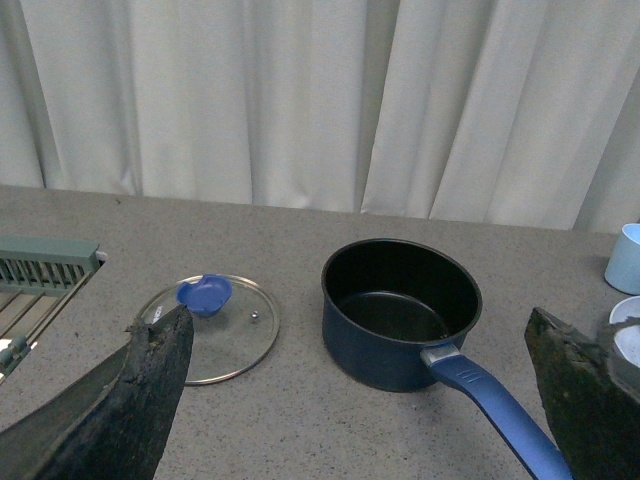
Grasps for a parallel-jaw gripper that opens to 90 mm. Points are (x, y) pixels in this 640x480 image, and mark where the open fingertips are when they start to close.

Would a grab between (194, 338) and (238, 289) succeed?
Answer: Yes

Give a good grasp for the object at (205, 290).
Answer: [[169, 313], [241, 302]]

